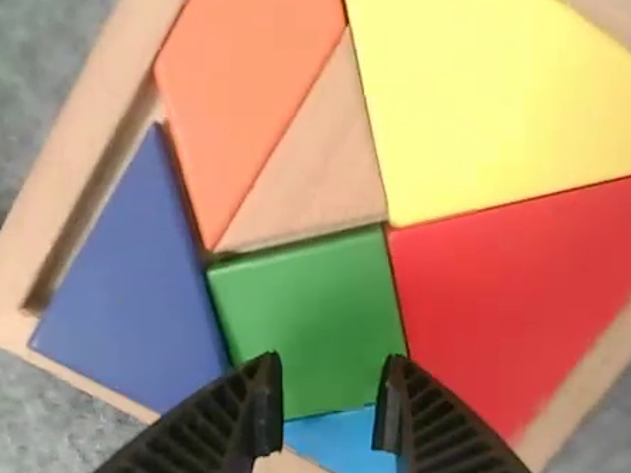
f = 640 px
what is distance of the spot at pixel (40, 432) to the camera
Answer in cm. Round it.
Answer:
Around 14 cm.
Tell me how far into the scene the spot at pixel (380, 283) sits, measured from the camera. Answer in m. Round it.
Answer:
Around 0.13 m.
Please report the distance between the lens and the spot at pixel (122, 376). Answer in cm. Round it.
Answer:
Around 13 cm.
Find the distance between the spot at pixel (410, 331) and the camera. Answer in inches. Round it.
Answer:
Around 5 in.
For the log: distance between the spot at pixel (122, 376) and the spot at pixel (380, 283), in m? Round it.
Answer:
Around 0.06 m.
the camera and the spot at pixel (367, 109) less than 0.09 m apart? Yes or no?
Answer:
No.
